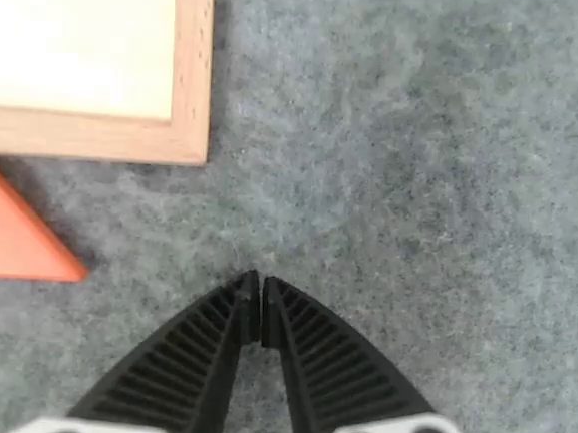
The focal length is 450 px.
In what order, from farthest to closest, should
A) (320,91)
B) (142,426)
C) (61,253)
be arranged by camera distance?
(320,91) > (61,253) > (142,426)

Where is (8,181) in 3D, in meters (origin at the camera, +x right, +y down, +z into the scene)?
(-0.070, -0.009, 0.114)

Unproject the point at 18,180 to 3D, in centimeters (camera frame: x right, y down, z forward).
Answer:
(-6.7, -0.9, 11.4)

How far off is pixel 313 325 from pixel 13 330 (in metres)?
0.076

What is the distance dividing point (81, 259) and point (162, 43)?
0.060 meters

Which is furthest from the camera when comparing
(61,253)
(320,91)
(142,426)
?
(320,91)

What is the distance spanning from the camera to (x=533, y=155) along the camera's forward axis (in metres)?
0.146

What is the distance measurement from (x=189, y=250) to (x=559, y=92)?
0.129m

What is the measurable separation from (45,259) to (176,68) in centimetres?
5.8

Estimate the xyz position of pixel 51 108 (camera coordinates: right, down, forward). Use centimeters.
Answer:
(-6.0, -2.7, 11.5)

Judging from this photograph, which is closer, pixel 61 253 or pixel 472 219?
pixel 61 253

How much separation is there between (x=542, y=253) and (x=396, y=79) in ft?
0.246

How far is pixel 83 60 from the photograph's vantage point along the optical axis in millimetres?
117

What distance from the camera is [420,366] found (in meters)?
0.140

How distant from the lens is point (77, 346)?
118 millimetres

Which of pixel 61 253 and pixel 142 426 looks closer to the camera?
pixel 142 426

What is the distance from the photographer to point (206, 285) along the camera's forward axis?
125 mm

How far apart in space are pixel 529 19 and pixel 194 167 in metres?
0.116

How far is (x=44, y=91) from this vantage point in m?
0.115

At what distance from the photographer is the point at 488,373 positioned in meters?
0.145

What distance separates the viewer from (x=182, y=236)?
0.123 meters

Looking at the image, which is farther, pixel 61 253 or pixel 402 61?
pixel 402 61

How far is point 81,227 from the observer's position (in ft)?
0.387
